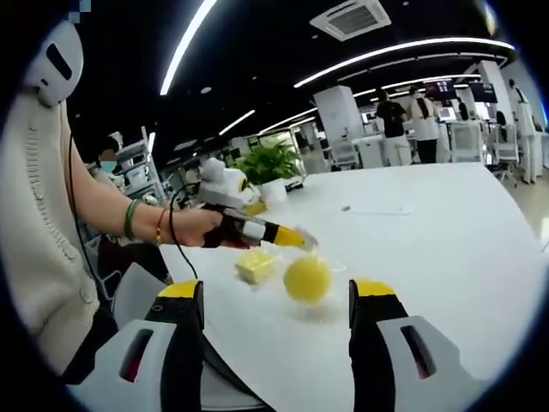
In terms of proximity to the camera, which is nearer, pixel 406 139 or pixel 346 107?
pixel 406 139

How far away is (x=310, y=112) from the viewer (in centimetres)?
542.4

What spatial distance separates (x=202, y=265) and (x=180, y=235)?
37.7 centimetres

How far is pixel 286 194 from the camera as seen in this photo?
1115mm

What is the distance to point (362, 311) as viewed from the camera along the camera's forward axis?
6.7 centimetres

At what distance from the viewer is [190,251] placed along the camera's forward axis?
2.399ft

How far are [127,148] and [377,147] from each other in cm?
385.2

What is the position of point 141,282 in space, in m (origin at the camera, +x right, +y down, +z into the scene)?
(-0.339, 0.203, 0.333)

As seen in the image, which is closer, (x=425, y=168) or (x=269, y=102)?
(x=425, y=168)

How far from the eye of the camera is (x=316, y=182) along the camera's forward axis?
1153 mm

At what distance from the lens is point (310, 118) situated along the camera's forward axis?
5474 millimetres

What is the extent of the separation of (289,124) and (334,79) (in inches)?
85.01

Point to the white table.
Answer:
[446,240]

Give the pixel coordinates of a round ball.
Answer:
[306, 278]

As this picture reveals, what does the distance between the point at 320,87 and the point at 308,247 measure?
610.4 cm

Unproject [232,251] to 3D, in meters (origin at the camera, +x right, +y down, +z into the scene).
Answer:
(-0.157, 0.175, 0.624)

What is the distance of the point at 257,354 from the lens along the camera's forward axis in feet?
0.72

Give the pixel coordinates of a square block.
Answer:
[256, 265]

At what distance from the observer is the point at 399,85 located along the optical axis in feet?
13.53

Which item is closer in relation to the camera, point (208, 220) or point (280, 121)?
point (208, 220)
